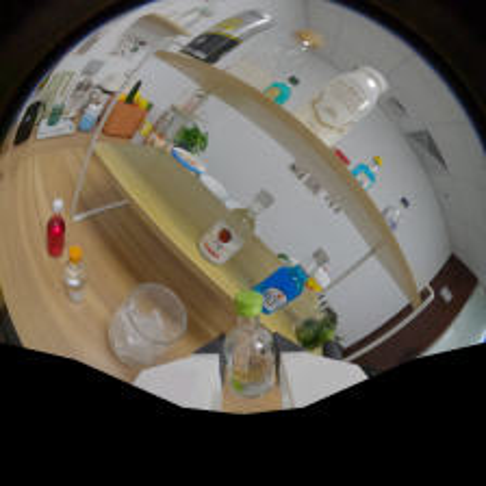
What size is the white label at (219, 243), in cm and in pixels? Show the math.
Real span ≈ 3.5 cm
Opposite edges: (208, 232), (231, 255)
Span in the image = √((231 − 208)² + (255 − 232)²) = 33 px
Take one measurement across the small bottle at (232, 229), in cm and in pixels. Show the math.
Real span ≈ 9.8 cm
Opposite edges: (205, 257), (270, 193)
Span in the image = √((270 − 205)² + (257 − 193)²) = 91 px
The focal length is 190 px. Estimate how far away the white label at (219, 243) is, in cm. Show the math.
Distance from the camera = focal length × real span / span in the image = 190 × 3.5 / 33 = 20.2 cm
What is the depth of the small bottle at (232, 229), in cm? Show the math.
Distance from the camera = focal length × real span / span in the image = 190 × 9.8 / 91 = 20.5 cm
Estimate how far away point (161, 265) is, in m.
0.36
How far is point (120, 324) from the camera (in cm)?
14.0
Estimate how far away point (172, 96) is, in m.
0.97
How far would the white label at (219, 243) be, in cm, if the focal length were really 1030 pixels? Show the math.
Distance from the camera = focal length × real span / span in the image = 1030 × 3.5 / 33 = 109.2 cm
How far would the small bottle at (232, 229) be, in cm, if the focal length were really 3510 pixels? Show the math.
Distance from the camera = focal length × real span / span in the image = 3510 × 9.8 / 91 = 378.0 cm
